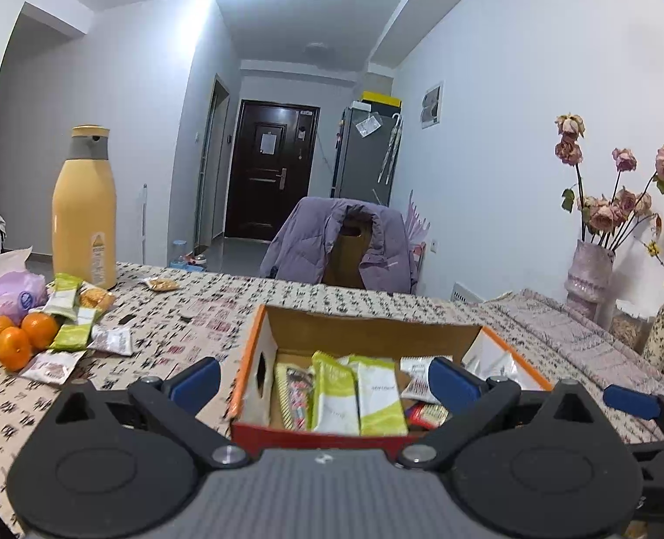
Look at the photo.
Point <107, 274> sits 1.7 feet from the camera.
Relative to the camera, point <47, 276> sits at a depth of 6.7 feet.
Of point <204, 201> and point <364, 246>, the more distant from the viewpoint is point <204, 201>.
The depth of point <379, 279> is 4.2 feet.
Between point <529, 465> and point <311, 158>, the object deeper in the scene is point <311, 158>.
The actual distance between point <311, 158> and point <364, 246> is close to 12.0 feet.
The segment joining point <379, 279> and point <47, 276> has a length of 9.1 feet.
